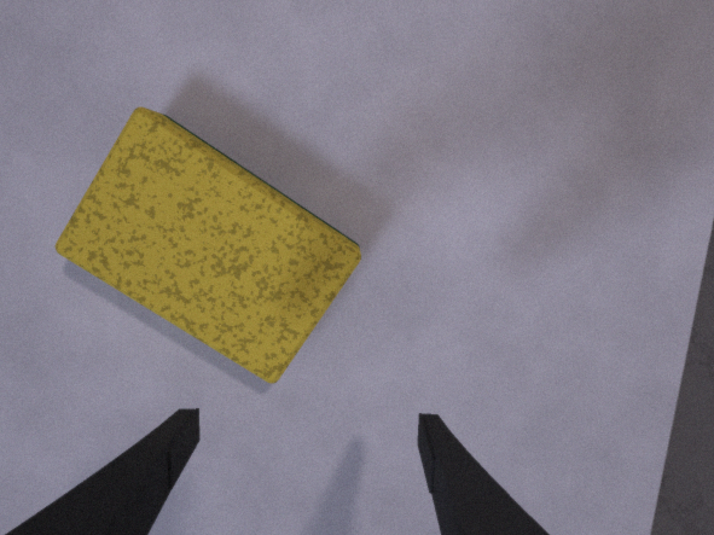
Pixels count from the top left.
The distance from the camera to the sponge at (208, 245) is 0.178m.
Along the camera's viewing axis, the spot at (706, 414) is 1.118m out.
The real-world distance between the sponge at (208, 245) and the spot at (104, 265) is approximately 0.037m.
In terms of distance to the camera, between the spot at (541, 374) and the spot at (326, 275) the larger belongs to the spot at (541, 374).
